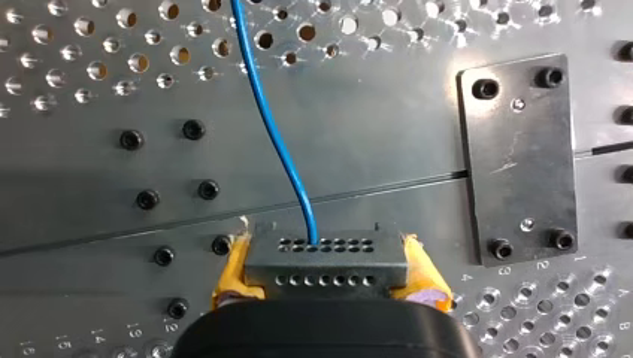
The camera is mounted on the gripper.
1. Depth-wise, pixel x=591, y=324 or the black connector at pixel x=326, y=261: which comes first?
black connector at pixel x=326, y=261
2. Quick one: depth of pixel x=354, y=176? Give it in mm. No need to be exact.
226
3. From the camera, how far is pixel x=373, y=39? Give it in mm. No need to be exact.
212
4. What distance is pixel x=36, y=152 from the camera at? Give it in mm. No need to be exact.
221
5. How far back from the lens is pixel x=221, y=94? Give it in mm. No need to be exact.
216
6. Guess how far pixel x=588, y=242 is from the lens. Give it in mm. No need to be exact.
235
